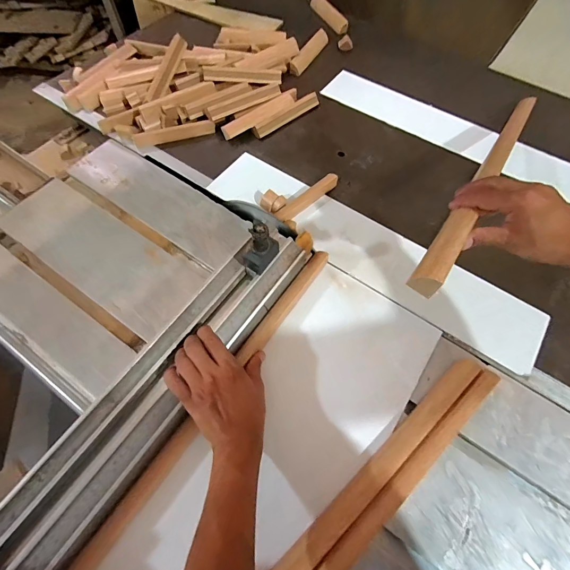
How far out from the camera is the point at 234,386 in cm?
39.2

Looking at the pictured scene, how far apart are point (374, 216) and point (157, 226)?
384 mm

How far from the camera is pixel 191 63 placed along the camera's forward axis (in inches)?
28.52

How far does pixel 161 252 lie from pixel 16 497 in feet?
1.16

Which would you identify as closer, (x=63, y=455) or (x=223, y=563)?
(x=223, y=563)

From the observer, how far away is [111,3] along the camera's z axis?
62.50 inches

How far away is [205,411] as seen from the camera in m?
0.39

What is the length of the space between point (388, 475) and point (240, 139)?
634mm

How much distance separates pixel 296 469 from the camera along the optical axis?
414mm

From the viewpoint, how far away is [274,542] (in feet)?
1.23

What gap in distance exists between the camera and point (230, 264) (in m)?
0.48

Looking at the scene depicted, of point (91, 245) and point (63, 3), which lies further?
point (63, 3)

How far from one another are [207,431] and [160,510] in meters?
0.11

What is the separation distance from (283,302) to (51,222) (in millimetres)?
426

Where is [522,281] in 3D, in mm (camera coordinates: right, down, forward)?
(380, -6, 538)

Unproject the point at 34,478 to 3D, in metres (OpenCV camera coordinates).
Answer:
(-0.262, 0.202, 0.352)

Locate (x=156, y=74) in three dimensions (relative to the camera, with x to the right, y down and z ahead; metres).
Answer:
(-0.264, -0.433, 0.691)

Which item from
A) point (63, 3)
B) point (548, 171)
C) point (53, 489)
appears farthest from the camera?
point (63, 3)

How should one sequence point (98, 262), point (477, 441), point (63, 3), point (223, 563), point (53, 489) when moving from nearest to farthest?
point (223, 563)
point (53, 489)
point (477, 441)
point (98, 262)
point (63, 3)

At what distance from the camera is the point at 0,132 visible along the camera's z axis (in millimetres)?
1717

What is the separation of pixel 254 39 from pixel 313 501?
98.0 centimetres

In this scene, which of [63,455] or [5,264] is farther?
[5,264]

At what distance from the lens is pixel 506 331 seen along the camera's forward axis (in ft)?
1.67
